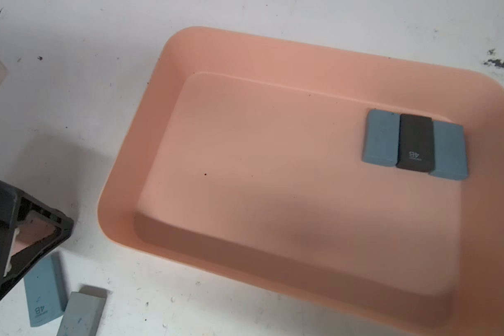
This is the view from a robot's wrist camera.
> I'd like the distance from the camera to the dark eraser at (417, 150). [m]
0.223 m
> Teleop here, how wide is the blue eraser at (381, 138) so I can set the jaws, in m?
0.027 m
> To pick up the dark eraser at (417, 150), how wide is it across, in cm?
2.7 cm
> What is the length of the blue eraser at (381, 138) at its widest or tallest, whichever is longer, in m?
0.046 m
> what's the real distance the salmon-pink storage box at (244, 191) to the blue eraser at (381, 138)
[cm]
12.0 cm
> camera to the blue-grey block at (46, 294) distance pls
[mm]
210 mm
